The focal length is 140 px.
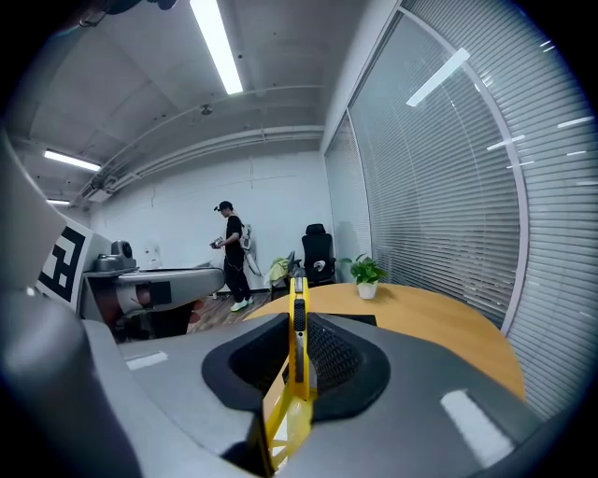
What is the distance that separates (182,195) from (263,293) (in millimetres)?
2579

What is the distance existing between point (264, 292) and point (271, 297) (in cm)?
41.8

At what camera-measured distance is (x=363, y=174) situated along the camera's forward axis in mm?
1168

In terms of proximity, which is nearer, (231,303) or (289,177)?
(231,303)

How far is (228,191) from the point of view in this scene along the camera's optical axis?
2.399 meters

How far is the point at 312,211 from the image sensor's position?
2492mm

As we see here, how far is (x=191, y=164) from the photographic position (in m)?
2.300

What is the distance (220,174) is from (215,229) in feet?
3.517

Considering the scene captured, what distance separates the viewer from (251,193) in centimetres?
243.1

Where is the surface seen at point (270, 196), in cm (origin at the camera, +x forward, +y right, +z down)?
(245.2, -51.8, -79.5)

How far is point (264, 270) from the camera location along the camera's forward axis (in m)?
2.538

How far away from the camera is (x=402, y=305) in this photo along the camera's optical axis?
0.503m

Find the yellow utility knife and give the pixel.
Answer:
(298, 313)

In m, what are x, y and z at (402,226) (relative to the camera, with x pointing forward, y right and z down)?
(0.807, 0.679, -0.093)

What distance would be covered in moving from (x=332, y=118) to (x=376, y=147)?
3.681 ft

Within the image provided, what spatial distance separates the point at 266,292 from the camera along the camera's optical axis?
2.567m

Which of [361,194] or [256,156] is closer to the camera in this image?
[361,194]

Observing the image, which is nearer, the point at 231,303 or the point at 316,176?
the point at 231,303
